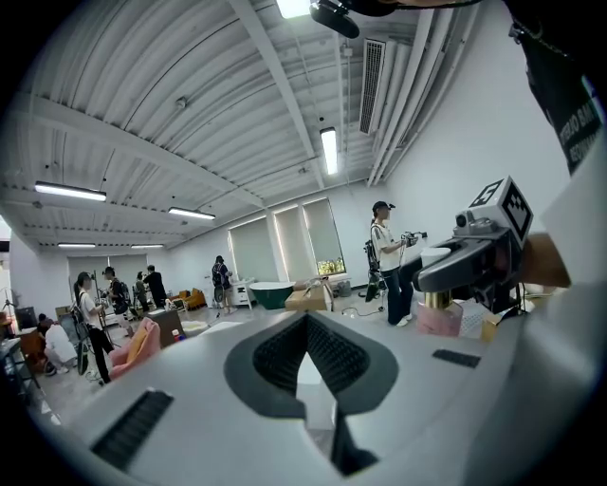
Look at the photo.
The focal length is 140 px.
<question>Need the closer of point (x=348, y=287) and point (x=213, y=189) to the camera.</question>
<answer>Point (x=213, y=189)</answer>
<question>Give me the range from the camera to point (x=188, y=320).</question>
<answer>Around 10.4 ft</answer>
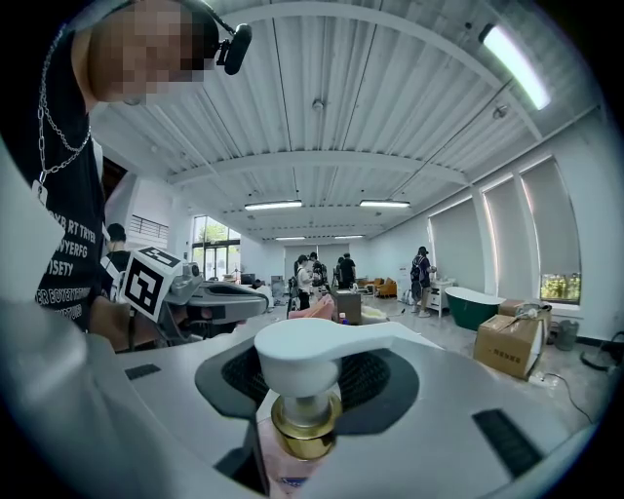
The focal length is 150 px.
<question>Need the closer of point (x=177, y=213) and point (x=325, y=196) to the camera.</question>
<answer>Point (x=177, y=213)</answer>
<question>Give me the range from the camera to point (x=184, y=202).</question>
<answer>Around 7.1 ft</answer>
